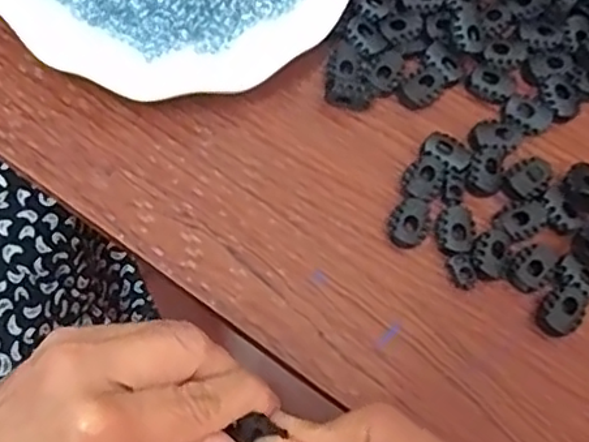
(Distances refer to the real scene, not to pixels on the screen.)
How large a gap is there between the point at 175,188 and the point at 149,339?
0.345 ft

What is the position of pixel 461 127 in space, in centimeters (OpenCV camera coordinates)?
(7.9, -4.6, 37.1)

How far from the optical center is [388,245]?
1.147 feet

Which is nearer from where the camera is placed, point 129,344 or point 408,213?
point 129,344

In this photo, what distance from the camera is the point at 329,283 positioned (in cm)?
34.2

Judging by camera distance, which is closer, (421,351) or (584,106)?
(421,351)

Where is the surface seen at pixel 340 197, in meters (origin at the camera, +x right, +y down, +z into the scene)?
(0.021, -0.011, 0.355)

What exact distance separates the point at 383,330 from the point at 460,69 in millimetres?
132

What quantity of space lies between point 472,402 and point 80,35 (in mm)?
238

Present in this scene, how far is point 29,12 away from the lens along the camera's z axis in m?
0.324

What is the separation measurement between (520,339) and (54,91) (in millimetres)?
242

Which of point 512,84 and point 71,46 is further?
point 512,84

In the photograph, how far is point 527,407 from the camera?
0.333 m

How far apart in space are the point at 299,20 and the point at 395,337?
0.153 metres

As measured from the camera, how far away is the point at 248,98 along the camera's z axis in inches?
13.99

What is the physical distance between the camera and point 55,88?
1.121 feet

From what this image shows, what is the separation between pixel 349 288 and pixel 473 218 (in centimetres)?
6.5

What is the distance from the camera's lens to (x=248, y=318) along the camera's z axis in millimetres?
335

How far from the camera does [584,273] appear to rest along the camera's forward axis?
13.71 inches

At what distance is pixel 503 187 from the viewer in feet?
1.184

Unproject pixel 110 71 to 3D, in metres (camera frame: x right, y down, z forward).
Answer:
(-0.085, -0.069, 0.327)

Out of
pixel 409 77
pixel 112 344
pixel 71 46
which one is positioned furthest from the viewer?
pixel 409 77

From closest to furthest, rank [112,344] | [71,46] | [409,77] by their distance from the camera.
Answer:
[112,344]
[71,46]
[409,77]
